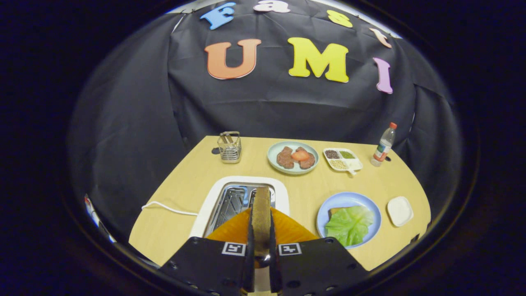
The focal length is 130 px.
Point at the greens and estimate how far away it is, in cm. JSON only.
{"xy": [349, 224], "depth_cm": 22.7}
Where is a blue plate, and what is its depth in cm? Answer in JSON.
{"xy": [349, 201], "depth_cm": 31.2}
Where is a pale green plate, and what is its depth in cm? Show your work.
Position in the image: (274, 158)
Opposite edges: (268, 158), (319, 158)
Size in the image = 319 − 268 = 51 px
True size ≈ 20.8 cm
Depth = focal length × true size / size in the image = 130 × 20.8 / 51 = 53.0 cm
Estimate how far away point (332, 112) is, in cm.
68.3
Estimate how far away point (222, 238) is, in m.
0.072
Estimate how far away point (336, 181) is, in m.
0.410
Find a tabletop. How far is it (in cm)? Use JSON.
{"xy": [304, 185], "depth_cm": 40.6}
